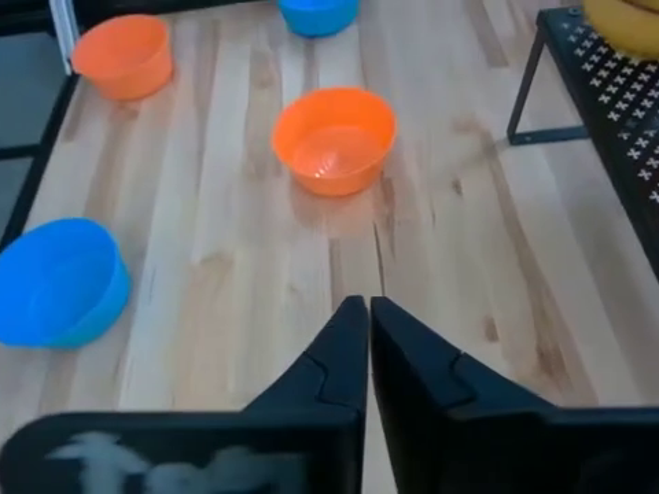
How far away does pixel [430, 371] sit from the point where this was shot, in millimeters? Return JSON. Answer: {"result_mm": 68}
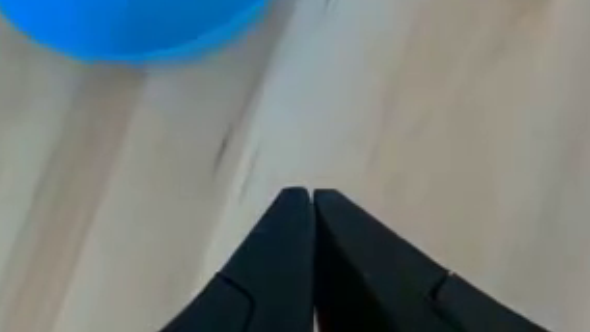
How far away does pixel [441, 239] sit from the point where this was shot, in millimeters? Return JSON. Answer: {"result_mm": 237}
